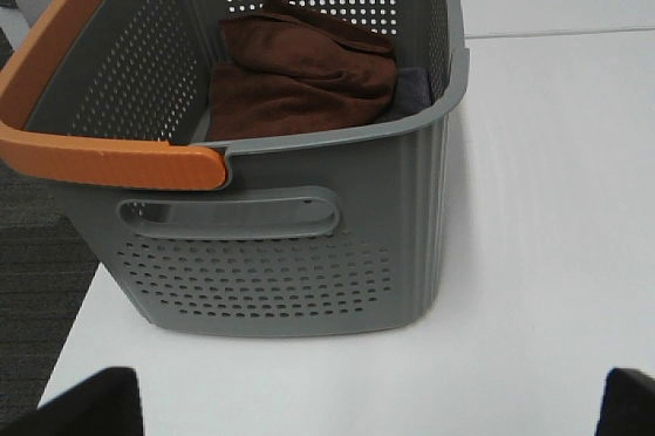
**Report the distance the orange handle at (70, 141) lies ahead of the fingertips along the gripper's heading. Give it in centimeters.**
Something like 18.2 centimeters.

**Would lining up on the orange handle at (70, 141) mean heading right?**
No

